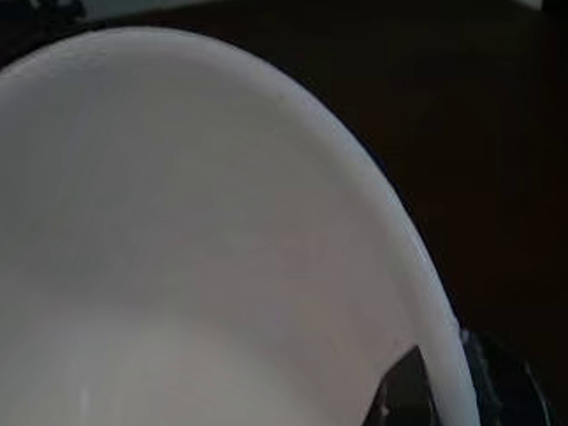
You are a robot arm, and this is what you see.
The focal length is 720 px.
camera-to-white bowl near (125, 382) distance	6 inches
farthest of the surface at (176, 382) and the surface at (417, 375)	The surface at (176, 382)
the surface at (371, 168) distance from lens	3 inches
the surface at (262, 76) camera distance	4 inches
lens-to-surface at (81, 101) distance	5 inches
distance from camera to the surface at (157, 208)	5 inches
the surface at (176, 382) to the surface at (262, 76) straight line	3 inches
